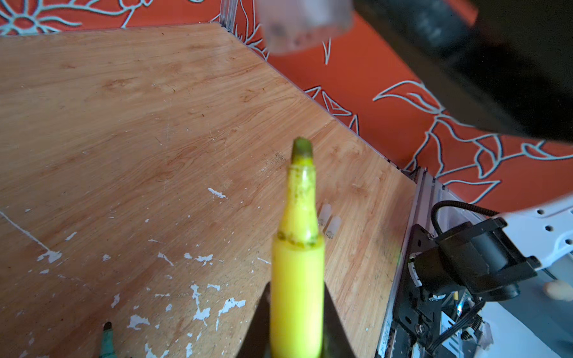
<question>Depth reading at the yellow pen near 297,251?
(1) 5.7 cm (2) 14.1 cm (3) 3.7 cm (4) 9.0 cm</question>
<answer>1</answer>
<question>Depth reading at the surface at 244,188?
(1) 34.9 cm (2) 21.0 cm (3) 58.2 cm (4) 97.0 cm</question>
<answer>1</answer>
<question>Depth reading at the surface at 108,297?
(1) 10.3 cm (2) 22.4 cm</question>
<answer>2</answer>
